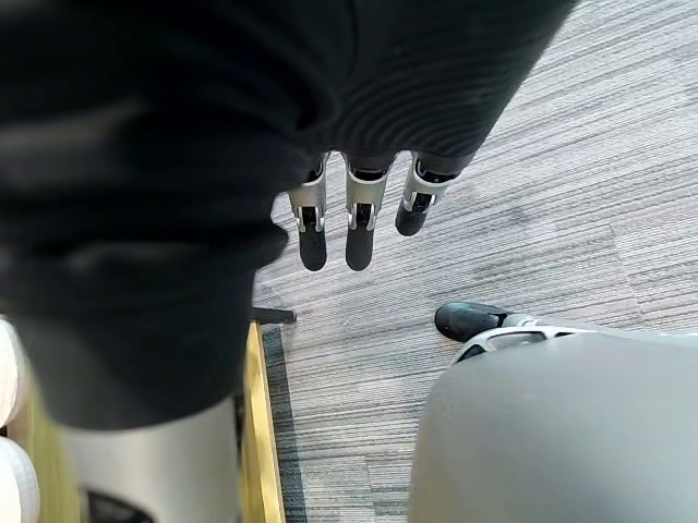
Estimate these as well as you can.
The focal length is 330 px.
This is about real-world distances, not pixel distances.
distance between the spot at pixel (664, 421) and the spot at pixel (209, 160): 13.1 centimeters
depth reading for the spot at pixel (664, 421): 9.0 centimeters
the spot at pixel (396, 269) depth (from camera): 59.4 centimeters
